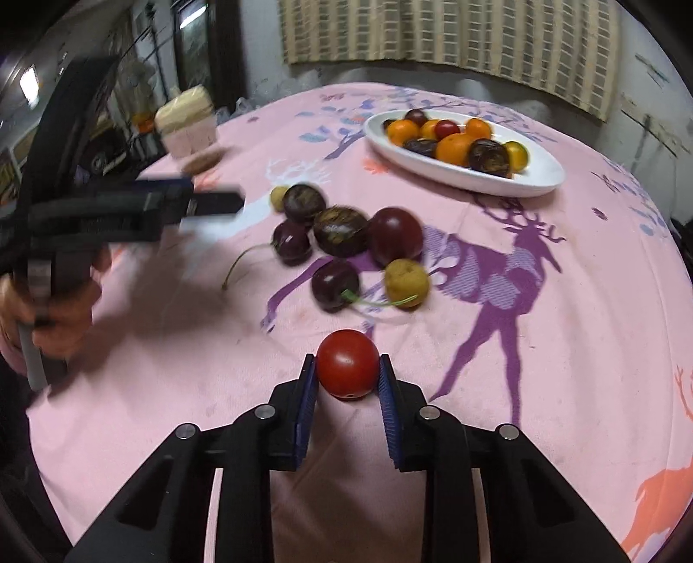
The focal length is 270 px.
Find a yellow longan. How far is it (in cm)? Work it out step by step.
Location: (406, 277)
Edge pixels: (383, 283), (430, 286)
Size in pixels = sqrt((430 - 383)**2 + (286 - 283)**2) = 47 px
Real size ~ 2.6 cm
Distance from the camera = focal length * real size / size in pixels = 270 * 2.6 / 47 = 14.9 cm
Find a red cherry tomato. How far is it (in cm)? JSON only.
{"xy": [347, 370], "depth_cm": 10.7}
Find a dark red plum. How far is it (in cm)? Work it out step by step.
Location: (395, 236)
Edge pixels: (367, 242), (422, 228)
Size in pixels = sqrt((422 - 367)**2 + (242 - 228)**2) = 57 px
Real size ~ 3.5 cm
Distance from the camera = focal length * real size / size in pixels = 270 * 3.5 / 57 = 16.6 cm
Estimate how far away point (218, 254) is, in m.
0.194
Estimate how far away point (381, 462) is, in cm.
10.2
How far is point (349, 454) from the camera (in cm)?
10.6
